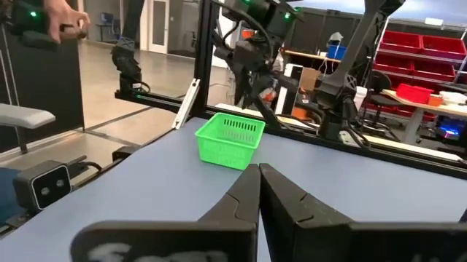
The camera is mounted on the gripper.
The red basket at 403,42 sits 10 ft from the camera.
